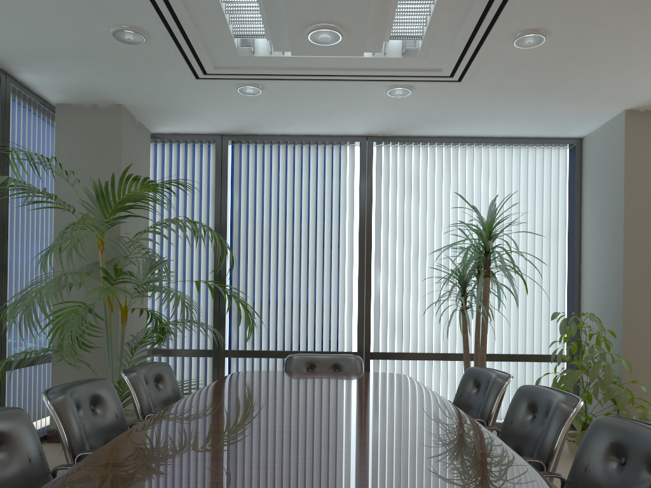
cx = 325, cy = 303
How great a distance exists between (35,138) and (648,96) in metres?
5.28

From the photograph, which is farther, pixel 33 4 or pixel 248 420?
pixel 33 4

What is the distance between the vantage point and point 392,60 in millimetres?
4061

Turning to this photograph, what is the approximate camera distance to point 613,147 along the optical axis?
204 inches

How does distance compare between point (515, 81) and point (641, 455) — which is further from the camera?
point (515, 81)

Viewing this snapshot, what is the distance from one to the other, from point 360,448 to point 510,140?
4.80 metres

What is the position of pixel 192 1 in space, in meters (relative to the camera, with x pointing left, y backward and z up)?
(0.78, -3.31, 1.78)

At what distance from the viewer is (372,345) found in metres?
6.00

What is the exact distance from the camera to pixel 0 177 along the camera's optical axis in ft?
11.8

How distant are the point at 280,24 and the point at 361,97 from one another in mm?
1538

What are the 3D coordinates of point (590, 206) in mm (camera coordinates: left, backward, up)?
(-2660, -5619, 977)

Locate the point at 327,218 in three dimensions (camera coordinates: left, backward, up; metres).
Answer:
(-0.02, -5.96, 0.91)

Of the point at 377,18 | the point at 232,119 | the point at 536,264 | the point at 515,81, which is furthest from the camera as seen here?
the point at 536,264

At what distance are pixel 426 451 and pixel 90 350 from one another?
3.92m

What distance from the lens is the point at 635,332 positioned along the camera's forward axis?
4.98 m

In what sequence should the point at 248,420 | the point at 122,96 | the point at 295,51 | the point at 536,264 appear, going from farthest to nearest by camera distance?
the point at 536,264 > the point at 122,96 > the point at 295,51 > the point at 248,420

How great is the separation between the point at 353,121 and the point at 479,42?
5.93 feet

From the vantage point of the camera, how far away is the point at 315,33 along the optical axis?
3.23m

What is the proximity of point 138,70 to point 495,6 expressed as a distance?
2627mm

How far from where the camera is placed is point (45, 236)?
17.3 feet

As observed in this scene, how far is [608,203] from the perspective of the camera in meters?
5.27

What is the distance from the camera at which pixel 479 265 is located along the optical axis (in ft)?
17.5

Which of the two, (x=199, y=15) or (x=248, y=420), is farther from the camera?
(x=199, y=15)
